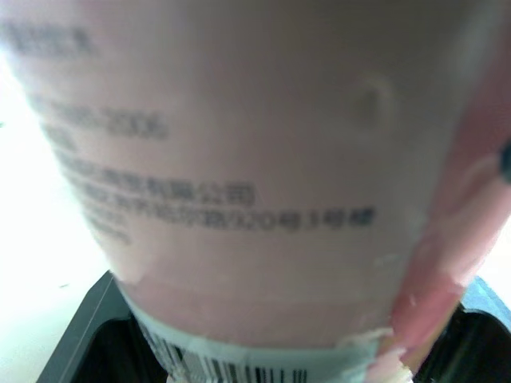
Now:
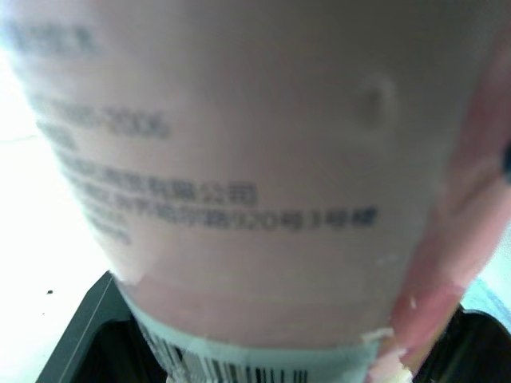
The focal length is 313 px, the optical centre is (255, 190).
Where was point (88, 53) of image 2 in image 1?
moved
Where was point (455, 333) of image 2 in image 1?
on the gripper
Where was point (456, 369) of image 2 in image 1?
on the gripper
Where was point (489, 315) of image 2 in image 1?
on the gripper
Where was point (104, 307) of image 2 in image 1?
on the gripper
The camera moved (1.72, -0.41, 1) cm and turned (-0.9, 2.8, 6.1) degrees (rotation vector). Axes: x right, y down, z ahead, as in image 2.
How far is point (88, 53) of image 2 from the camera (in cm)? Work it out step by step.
Match in image 1: it moved, so can't triangulate
Depth ≈ 4.3 cm
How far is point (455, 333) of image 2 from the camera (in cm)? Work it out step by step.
Match in image 1: it moves with the camera, so can't triangulate
Depth ≈ 6.3 cm
